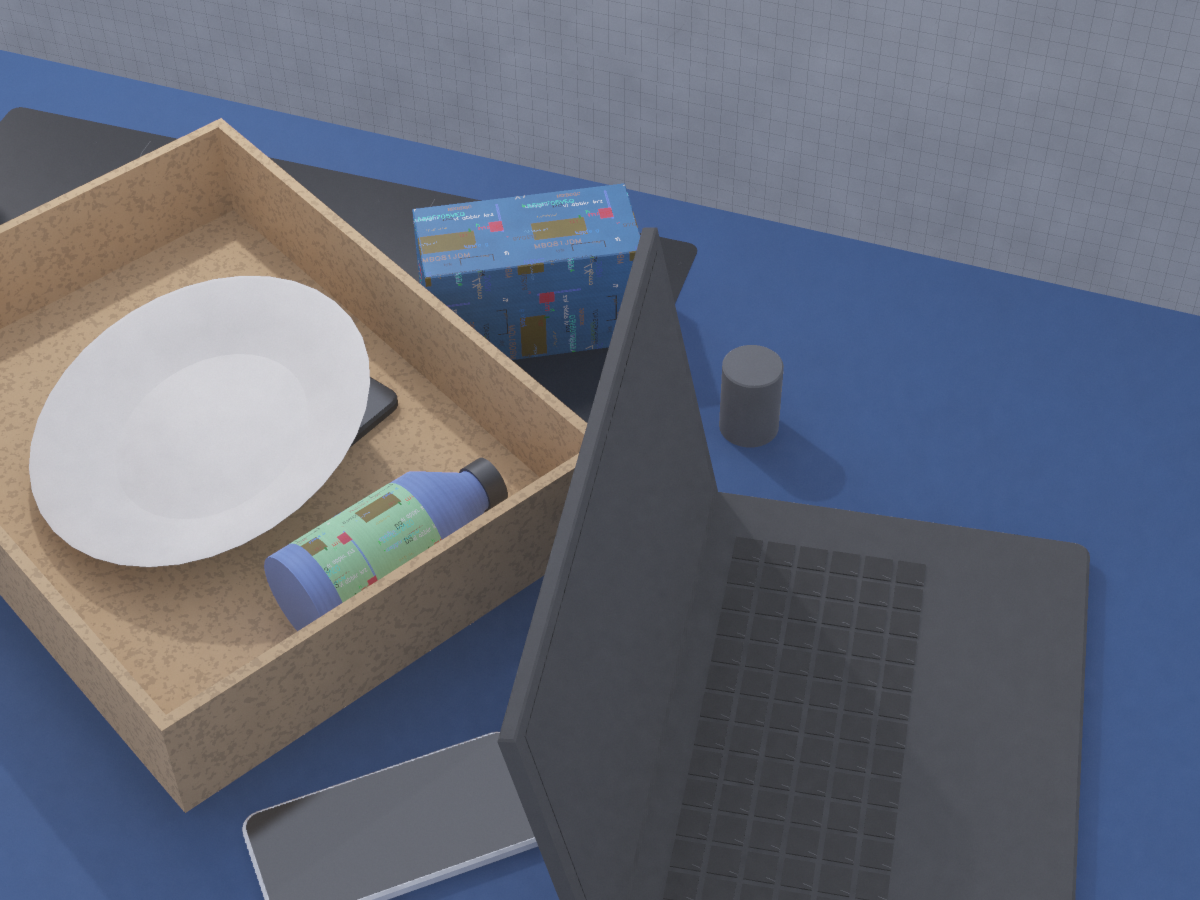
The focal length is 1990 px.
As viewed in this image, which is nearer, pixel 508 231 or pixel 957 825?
pixel 957 825

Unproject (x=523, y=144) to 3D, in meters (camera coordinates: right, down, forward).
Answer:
(-0.069, -0.274, 1.789)

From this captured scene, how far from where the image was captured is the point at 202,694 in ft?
3.334

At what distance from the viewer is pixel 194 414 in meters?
1.224

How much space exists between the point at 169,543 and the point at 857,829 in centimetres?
42.6

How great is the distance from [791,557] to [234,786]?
1.118ft

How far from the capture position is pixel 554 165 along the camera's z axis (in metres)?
1.794

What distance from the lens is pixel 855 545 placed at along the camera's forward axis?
1.164 meters

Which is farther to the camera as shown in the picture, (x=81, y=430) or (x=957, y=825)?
(x=81, y=430)

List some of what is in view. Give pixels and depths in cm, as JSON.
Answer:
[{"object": "phone", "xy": [392, 828], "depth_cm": 103.9}, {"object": "cylinder", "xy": [750, 395], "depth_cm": 120.0}]

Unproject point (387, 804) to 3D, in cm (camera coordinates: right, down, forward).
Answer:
(-11.2, 18.7, 105.0)

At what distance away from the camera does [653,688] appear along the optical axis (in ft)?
3.439

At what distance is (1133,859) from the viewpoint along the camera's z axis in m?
1.033

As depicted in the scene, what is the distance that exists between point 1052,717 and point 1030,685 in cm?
2.3

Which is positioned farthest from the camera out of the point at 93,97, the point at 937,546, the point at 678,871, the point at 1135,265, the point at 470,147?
the point at 470,147

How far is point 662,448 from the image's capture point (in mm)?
1065

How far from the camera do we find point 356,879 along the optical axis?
1019 millimetres

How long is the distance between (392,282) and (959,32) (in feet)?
1.836
